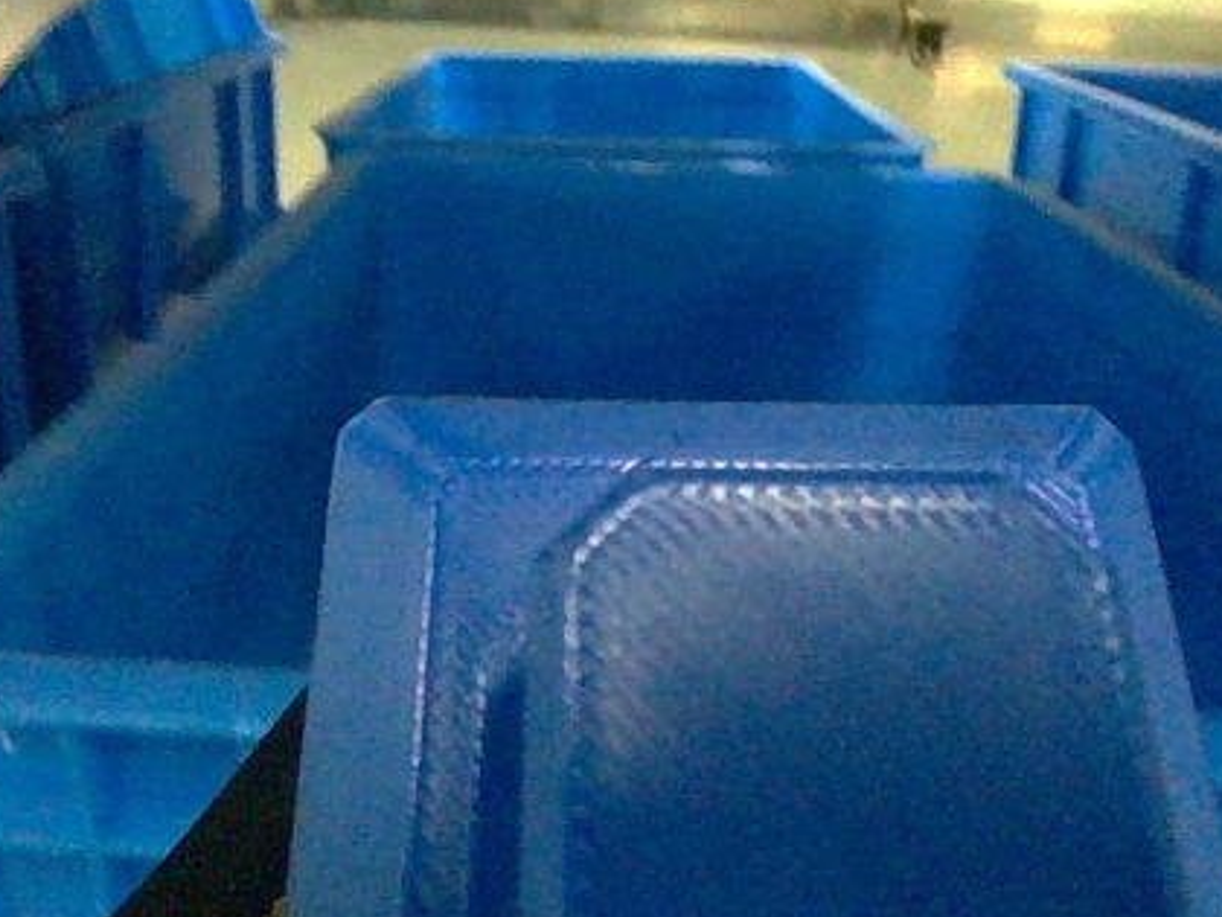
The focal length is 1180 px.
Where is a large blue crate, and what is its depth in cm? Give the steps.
Position in the image: (772, 729)
Edges: (306, 729), (1197, 729)
Size in the image = 1197 - 306 = 891 px
Physical size ≈ 4.8 cm
Distance from the camera = focal length · physical size / size in the image = 1180 · 4.8 / 891 = 6.4 cm
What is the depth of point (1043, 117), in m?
0.86
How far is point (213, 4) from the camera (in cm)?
77.5
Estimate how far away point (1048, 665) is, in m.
0.06
